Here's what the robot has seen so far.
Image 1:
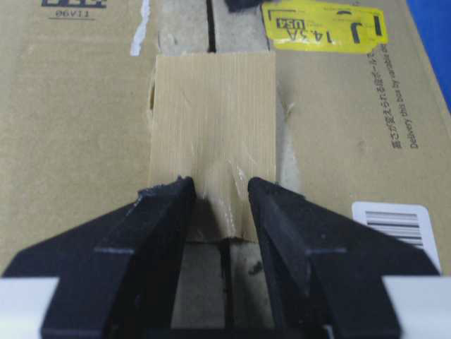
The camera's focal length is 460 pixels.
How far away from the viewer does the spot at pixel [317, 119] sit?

196 mm

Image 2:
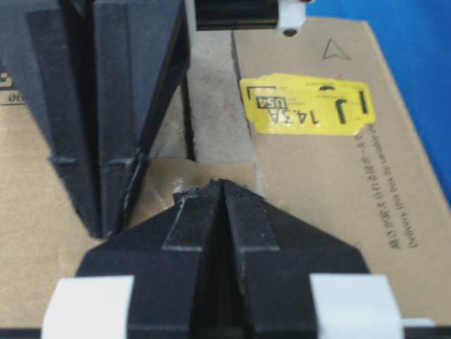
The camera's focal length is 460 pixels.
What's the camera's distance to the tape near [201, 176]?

172 mm

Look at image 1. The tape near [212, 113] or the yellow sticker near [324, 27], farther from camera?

the yellow sticker

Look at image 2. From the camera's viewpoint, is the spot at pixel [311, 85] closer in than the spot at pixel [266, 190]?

no

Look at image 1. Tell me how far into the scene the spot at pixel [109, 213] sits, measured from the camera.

124 mm

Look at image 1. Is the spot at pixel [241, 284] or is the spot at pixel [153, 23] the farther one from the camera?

the spot at pixel [153, 23]

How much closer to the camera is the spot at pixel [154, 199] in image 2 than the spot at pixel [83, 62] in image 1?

38 mm

